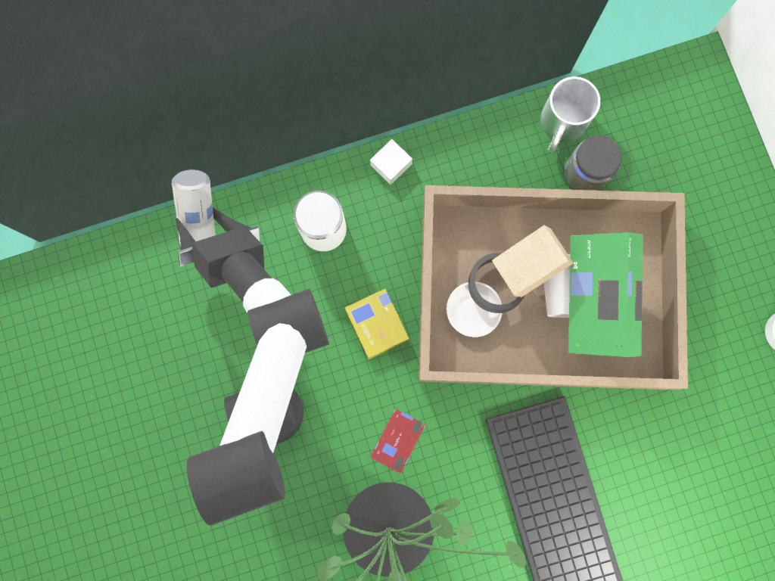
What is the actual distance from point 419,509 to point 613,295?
1.362 ft

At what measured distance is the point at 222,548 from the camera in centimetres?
129.4

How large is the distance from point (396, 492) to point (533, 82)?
1369mm

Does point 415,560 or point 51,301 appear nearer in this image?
point 415,560

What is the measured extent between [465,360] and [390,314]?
0.464 feet

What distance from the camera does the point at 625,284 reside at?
1.200 m

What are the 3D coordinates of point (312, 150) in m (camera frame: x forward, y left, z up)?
(2.169, 0.195, 0.362)

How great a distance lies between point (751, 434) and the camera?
51.72 inches

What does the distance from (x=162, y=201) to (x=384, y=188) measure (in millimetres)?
992

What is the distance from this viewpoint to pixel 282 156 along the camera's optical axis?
2140mm

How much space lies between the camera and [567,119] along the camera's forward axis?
138.4cm

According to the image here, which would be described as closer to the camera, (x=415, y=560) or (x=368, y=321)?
(x=415, y=560)

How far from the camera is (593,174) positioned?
50.29 inches

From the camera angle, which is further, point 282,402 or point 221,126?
point 221,126

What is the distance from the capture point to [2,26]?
1209 millimetres

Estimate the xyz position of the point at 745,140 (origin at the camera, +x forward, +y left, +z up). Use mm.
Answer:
(1381, -591, 248)

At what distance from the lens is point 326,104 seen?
1.890m
